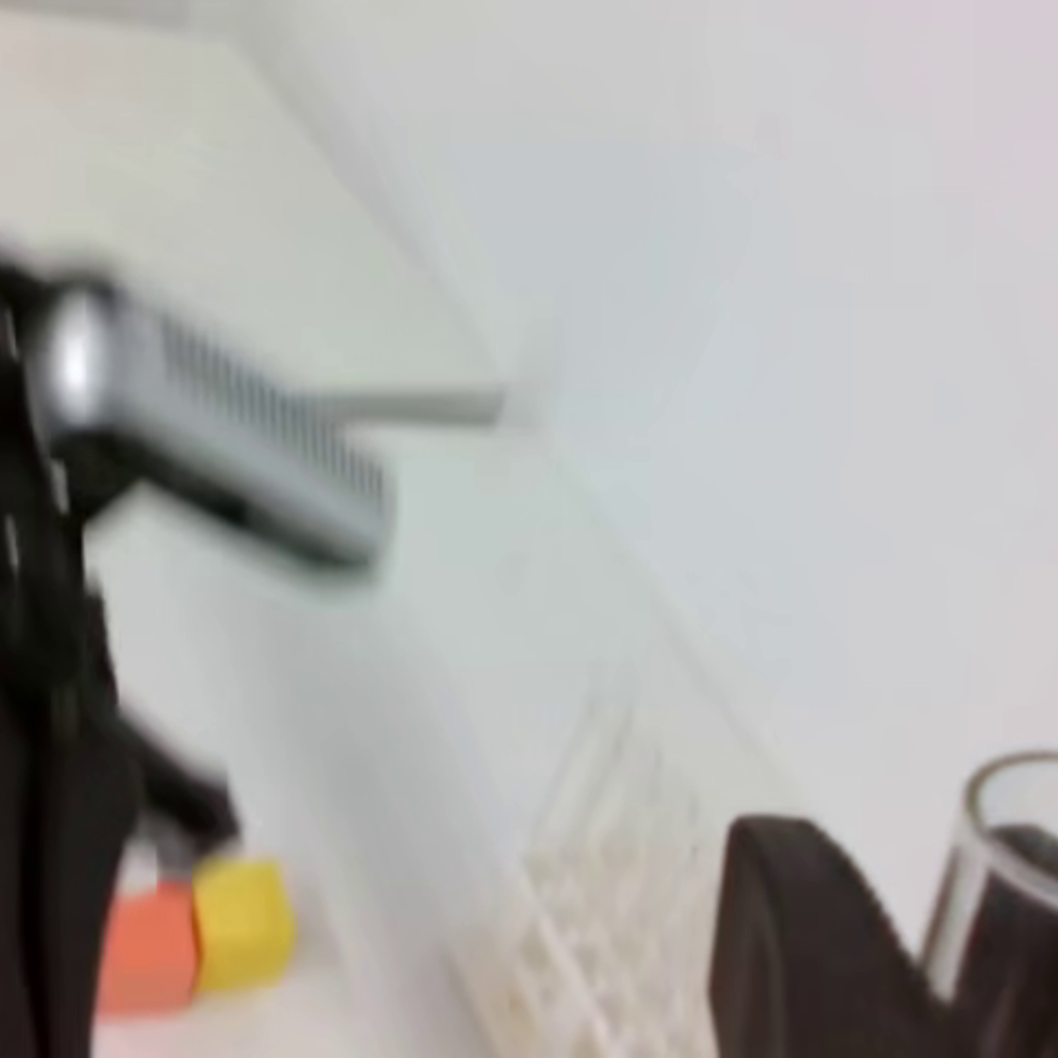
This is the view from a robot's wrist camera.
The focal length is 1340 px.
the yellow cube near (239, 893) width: 3.8 centimeters
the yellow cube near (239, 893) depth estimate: 52.8 centimeters
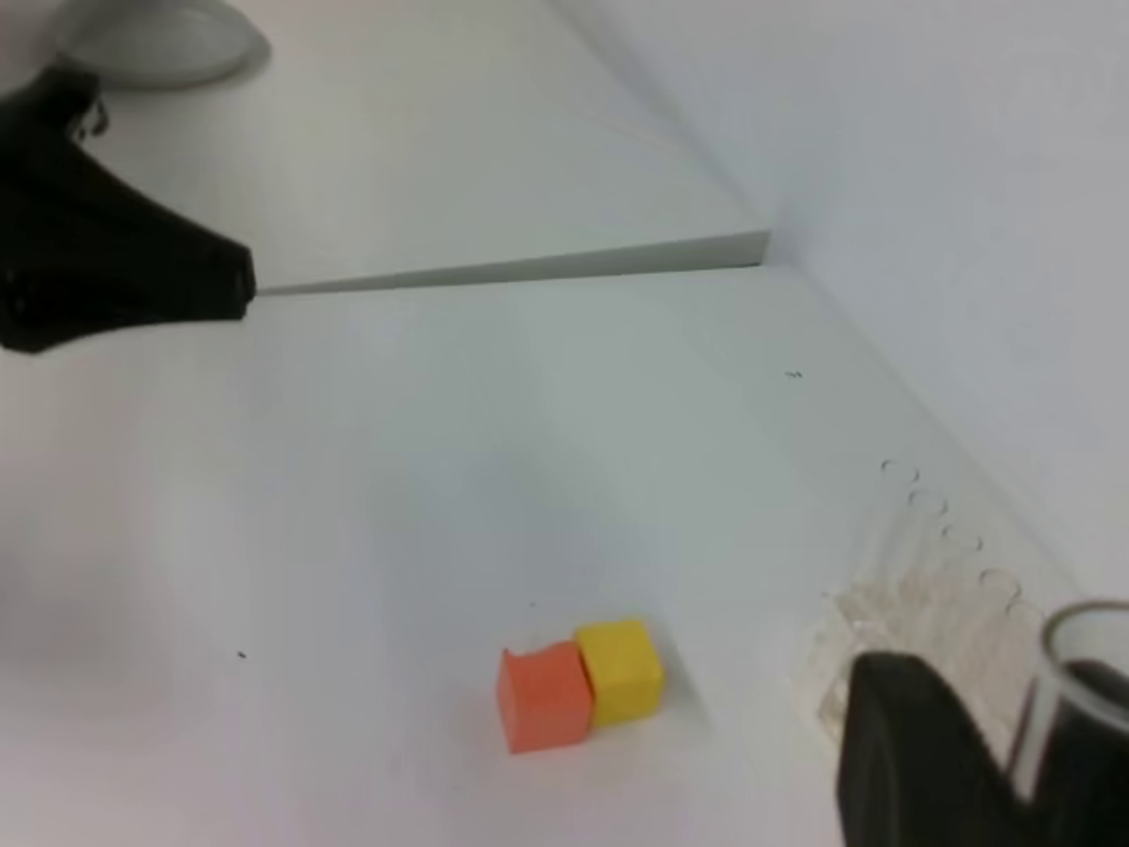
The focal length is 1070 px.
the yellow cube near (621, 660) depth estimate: 54.2 centimeters
